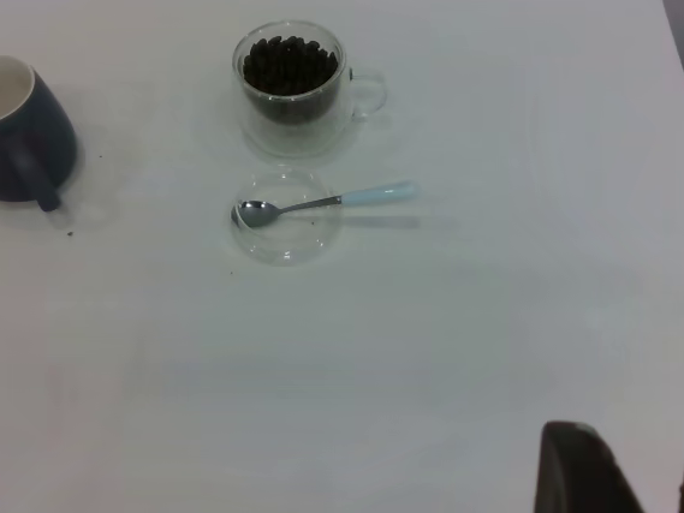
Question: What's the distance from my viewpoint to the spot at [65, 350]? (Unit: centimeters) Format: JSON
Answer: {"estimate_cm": 51.2}

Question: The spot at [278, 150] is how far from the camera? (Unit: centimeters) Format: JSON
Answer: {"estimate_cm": 60.4}

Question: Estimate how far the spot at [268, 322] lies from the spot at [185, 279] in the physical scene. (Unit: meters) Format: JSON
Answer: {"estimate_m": 0.073}

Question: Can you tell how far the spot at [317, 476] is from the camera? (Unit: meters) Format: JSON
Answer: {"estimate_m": 0.460}

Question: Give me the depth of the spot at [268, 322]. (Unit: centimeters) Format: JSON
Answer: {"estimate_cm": 51.9}

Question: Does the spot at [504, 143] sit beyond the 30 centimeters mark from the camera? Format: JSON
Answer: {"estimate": true}

